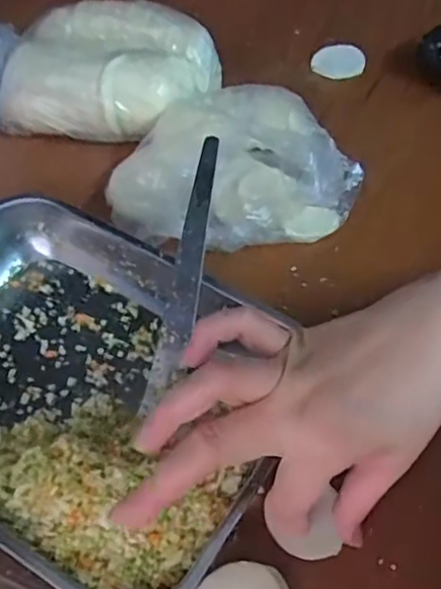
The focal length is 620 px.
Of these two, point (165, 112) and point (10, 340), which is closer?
point (10, 340)

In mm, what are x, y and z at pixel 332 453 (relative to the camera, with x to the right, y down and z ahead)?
(48, 69, 262)

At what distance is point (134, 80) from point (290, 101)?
11.9 cm

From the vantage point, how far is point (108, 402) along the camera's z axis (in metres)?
0.383

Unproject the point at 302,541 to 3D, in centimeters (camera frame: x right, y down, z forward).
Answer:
(4.5, 13.5, 32.7)

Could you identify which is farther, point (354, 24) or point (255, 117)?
point (354, 24)

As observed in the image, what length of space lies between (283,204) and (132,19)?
0.653 ft

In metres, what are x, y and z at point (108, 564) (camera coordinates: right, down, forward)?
(-0.055, 0.133, 0.303)

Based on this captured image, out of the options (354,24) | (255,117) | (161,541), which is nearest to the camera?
(161,541)

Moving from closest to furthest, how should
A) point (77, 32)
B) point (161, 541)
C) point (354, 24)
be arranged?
point (161, 541) → point (77, 32) → point (354, 24)

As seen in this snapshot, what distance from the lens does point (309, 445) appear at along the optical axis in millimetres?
262

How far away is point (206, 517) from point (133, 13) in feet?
1.297

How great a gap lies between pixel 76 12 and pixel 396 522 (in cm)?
46.8

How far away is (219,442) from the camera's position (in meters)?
0.262

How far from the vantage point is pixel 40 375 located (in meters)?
0.402

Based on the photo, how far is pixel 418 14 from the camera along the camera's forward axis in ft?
2.469

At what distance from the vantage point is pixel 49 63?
50.6 centimetres

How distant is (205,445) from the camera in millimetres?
261

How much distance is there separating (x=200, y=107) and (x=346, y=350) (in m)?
0.253

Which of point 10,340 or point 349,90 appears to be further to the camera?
point 349,90

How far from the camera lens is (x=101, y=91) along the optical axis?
48.6 cm

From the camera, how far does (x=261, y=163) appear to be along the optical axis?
0.474 meters

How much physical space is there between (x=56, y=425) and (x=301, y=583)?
17.2 cm
